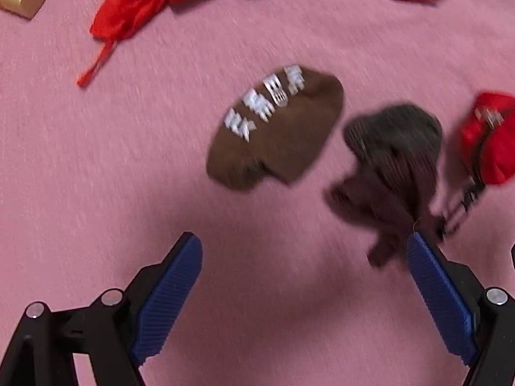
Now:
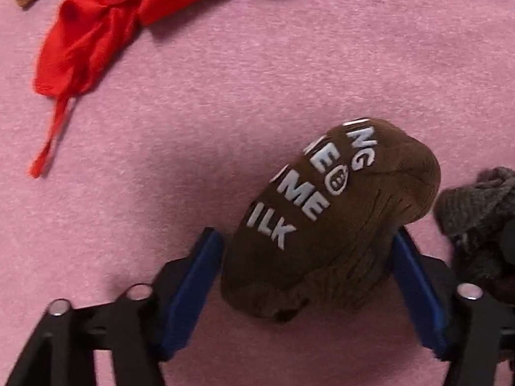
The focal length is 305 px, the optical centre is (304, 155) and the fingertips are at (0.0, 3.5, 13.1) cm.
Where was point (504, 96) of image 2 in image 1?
[398, 67]
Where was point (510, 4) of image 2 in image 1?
[414, 8]
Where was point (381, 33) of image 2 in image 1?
[311, 22]
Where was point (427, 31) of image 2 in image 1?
[343, 23]
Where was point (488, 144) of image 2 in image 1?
[382, 94]
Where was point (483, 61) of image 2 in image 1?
[383, 44]
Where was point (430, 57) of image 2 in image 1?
[343, 38]
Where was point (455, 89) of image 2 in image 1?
[358, 58]
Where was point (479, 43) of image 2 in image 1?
[381, 32]
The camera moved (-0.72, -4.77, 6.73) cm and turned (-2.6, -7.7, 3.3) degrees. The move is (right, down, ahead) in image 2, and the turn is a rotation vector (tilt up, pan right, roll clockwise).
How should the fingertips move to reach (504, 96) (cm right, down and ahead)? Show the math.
Match in image 1: (398, 67)
Lens distortion: too large to triangulate
Depth ≈ 12.0 cm
Right of the camera ≈ 9.5 cm
Down from the camera ≈ -2.8 cm
Offset = (right, down, depth) − fingertips = (9.5, -2.8, 12.0) − (0.0, 3.5, 13.1) = (9.5, -6.3, -1.1) cm
Would closing now pinch that exact spot? no
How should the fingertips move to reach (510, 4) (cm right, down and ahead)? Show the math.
Match in image 1: (414, 8)
Lens distortion: too large to triangulate
Depth ≈ 12.6 cm
Right of the camera ≈ 11.6 cm
Down from the camera ≈ -8.5 cm
Offset = (right, down, depth) − fingertips = (11.6, -8.5, 12.6) − (0.0, 3.5, 13.1) = (11.6, -12.0, -0.5) cm
Would closing now pinch that exact spot? no
